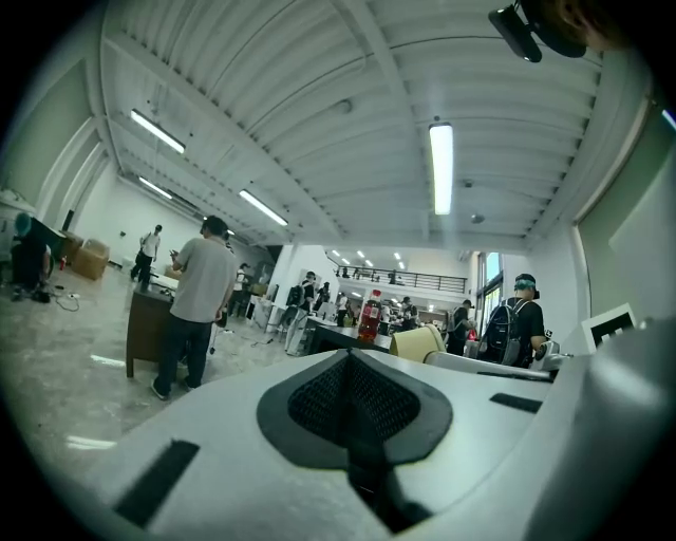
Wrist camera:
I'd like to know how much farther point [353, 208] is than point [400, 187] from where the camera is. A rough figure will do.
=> 0.8 m
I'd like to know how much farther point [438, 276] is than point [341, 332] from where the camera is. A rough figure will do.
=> 4.3 m
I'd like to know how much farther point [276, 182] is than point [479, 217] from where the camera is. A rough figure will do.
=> 0.9 m
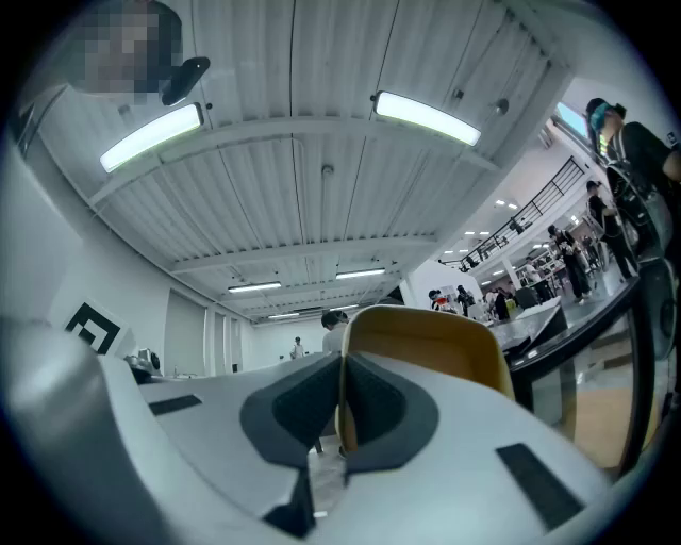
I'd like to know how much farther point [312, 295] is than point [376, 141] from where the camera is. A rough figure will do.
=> 3.7 m
